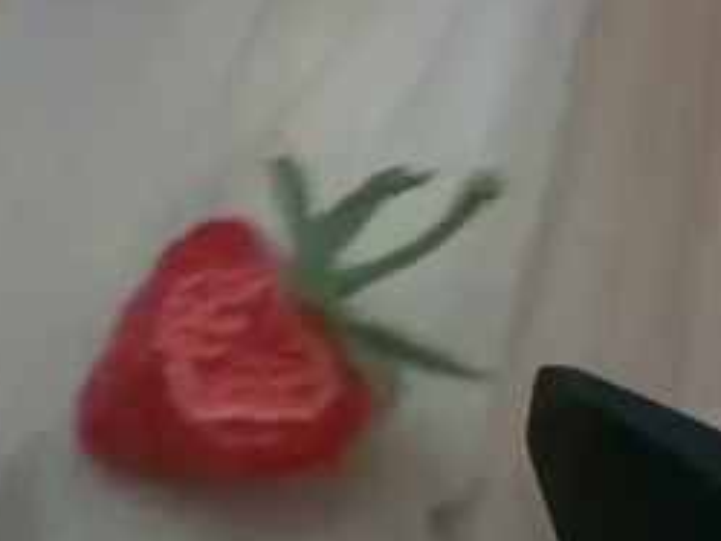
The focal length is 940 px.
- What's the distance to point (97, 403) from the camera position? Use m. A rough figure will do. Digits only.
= 0.11
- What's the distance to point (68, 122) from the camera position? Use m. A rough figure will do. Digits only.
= 0.14
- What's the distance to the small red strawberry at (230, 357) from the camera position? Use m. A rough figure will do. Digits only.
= 0.11
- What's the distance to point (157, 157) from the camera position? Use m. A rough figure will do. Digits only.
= 0.14
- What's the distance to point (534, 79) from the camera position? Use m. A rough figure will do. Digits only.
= 0.16
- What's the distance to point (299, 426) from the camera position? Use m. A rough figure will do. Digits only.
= 0.11
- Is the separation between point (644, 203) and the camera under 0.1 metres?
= no
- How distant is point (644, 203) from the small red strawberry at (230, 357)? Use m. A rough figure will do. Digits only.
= 0.07
